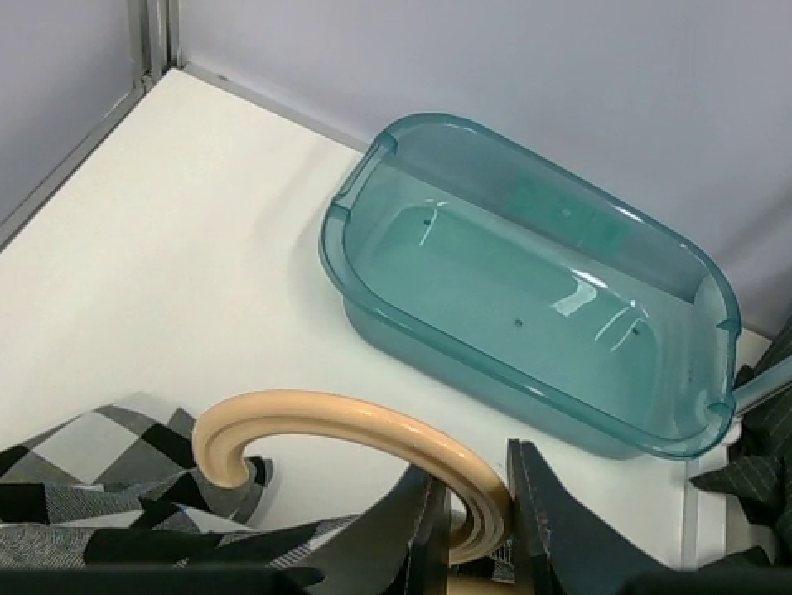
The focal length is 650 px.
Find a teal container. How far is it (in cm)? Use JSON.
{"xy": [481, 264], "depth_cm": 62.8}
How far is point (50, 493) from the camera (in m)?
0.370
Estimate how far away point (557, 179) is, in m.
0.614
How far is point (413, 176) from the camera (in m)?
0.619
